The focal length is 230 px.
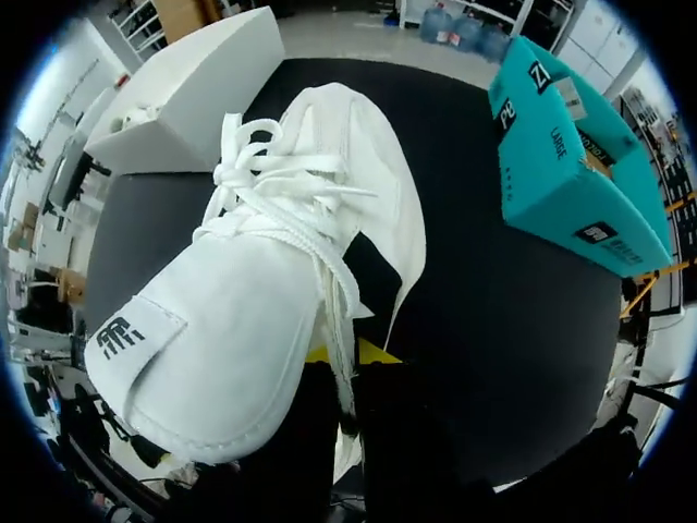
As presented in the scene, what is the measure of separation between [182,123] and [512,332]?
47.3 cm

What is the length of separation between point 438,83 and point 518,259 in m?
0.326

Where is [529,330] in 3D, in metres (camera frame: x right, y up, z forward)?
(0.229, -0.094, 0.217)

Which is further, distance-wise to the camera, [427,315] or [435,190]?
[435,190]

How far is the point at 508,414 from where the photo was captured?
0.643 feet

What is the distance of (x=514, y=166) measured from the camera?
0.217 metres

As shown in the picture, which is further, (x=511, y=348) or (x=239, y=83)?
(x=239, y=83)

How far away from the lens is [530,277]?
23.1 cm

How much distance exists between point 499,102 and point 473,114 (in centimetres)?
5.4

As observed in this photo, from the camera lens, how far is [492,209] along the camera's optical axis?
9.87 inches

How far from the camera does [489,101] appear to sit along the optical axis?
0.941 ft

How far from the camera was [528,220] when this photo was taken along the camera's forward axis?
0.213 m

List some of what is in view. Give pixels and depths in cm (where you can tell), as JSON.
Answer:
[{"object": "teal shoebox", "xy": [566, 163]}, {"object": "white lace-up shoe", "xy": [273, 295]}, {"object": "white box", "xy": [197, 88], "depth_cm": 18.0}]

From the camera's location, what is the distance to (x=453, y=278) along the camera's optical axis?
237 millimetres

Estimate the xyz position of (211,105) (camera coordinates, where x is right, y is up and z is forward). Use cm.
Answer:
(-18.8, 20.7, 22.0)

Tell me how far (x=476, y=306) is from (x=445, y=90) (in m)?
0.352

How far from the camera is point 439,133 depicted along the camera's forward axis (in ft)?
0.910

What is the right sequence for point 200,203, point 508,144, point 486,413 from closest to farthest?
point 486,413
point 508,144
point 200,203
